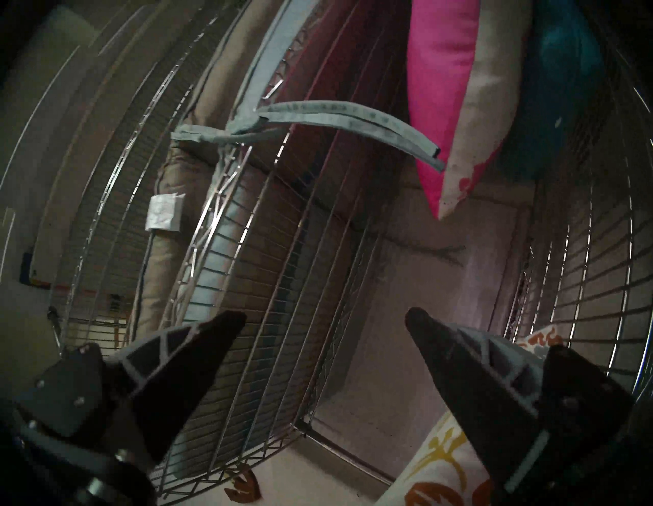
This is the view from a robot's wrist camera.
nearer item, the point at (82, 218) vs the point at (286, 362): The point at (286, 362).
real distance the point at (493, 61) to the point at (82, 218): 90.7 centimetres.
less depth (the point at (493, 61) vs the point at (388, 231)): The point at (493, 61).
